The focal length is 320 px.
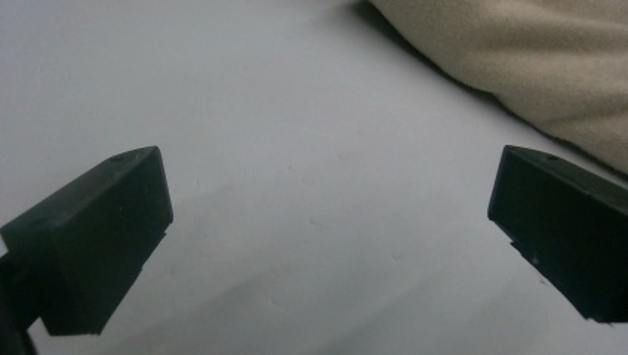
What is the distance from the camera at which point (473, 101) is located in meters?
0.196

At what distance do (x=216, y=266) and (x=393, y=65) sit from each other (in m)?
0.165

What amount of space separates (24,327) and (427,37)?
0.748ft

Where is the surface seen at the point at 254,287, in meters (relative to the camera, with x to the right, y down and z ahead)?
(-0.021, 0.039, 0.114)

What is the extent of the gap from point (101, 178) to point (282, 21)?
0.201m

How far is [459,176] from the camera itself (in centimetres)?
15.5

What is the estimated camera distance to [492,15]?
7.48 inches

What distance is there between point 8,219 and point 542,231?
17.3 cm

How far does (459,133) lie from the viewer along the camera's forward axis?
174mm

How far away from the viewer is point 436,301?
0.116m

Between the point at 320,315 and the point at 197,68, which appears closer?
the point at 320,315

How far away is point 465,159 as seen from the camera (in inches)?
6.39

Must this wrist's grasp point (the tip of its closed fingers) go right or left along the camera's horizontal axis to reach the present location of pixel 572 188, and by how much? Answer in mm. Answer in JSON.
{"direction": "right", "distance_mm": 48}

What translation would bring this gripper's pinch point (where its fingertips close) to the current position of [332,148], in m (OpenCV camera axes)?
(0.004, -0.010, 0.049)

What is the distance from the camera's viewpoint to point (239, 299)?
111mm

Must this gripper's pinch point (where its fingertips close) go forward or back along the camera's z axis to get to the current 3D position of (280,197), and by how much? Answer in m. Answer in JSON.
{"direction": "forward", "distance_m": 0.028}

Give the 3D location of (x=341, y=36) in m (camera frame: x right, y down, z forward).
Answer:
(0.019, -0.100, 0.226)

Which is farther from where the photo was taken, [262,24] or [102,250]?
[262,24]

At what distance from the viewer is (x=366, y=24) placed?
9.55 inches

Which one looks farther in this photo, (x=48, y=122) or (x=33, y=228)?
(x=48, y=122)

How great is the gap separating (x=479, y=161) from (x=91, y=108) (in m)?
0.198

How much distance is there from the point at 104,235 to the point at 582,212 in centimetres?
9.4

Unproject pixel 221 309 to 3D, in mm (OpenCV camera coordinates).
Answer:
(-32, 45, 109)

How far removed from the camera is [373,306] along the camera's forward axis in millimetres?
113

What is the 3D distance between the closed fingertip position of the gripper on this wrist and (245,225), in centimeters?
4.5

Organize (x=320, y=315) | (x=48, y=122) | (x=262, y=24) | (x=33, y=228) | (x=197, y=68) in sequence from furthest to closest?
(x=262, y=24) > (x=197, y=68) > (x=48, y=122) > (x=320, y=315) > (x=33, y=228)

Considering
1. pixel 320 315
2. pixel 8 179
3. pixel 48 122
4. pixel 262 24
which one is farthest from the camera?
pixel 262 24
